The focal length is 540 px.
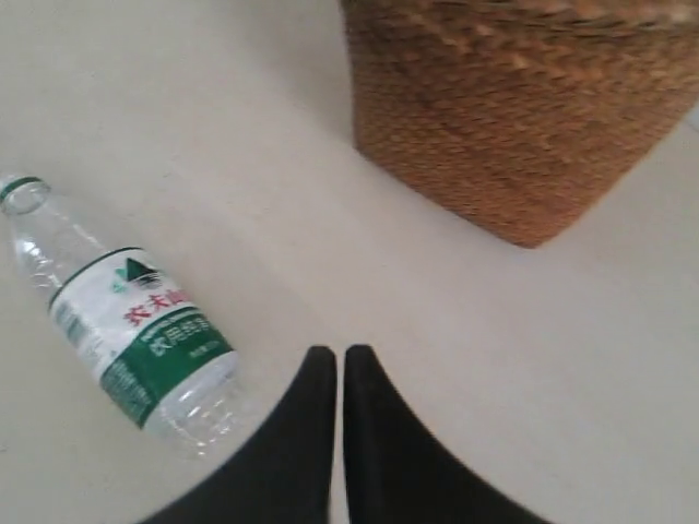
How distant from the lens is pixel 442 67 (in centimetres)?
24.3

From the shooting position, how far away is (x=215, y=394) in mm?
338

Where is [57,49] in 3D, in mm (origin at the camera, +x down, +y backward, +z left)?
(-154, -445, 238)

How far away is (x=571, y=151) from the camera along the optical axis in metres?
0.27

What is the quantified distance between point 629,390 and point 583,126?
0.19m

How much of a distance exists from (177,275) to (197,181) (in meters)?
0.07

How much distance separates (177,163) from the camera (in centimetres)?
40.6

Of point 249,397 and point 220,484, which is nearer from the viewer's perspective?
point 220,484

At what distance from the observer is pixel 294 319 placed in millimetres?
360

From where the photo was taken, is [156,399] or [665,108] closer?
[665,108]

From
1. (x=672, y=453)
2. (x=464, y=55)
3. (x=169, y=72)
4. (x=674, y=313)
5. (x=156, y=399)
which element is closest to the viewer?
(x=464, y=55)

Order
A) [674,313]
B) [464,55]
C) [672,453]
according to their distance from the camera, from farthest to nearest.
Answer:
1. [674,313]
2. [672,453]
3. [464,55]

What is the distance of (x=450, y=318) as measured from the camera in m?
0.36

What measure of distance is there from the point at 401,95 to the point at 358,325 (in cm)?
15.4

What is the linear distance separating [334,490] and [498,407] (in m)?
0.27

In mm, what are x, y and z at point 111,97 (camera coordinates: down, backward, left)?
(-110, -428, 186)

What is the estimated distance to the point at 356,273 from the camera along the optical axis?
375 mm

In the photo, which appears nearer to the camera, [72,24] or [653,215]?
[653,215]

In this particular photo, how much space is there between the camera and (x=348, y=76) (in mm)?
445

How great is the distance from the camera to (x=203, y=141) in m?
0.41

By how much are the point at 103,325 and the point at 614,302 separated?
32.5cm

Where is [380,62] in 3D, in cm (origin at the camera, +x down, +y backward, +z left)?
(-9.0, -27.7, -1.7)

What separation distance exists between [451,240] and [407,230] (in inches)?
1.26
